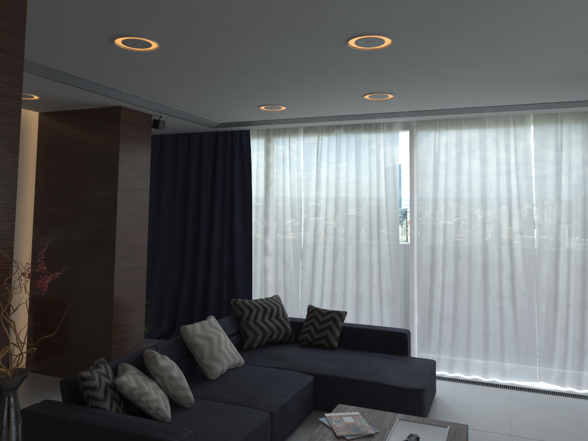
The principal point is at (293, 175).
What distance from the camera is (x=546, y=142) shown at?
191 inches

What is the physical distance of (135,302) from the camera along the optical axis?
16.0 feet

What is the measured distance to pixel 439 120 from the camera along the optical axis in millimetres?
5221

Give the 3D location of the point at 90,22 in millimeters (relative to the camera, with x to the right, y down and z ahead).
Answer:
(-1058, -796, 2637)

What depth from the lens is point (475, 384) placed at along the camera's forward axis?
483 centimetres

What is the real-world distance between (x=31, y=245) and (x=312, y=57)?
3.57 m

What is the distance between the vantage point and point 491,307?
494 cm

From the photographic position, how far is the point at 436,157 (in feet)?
17.0

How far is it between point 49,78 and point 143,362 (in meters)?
2.17

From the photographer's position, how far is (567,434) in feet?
12.1

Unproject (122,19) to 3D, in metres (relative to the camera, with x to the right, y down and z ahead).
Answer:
(-0.88, -0.80, 2.60)

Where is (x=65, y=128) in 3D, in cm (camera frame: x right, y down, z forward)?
(-224, -45, 497)

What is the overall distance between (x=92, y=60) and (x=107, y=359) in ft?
9.02

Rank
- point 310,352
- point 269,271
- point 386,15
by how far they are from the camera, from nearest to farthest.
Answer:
1. point 386,15
2. point 310,352
3. point 269,271

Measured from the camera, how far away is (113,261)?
463 centimetres

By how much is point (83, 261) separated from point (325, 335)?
237 centimetres

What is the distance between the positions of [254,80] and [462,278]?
9.63 feet

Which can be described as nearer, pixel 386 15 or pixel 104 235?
pixel 386 15

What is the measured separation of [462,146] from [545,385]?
239 cm

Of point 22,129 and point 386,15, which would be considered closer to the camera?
point 386,15

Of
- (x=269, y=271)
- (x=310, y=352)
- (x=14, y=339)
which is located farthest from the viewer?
(x=269, y=271)

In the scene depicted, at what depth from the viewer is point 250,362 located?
14.2 feet

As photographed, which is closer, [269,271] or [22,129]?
[22,129]
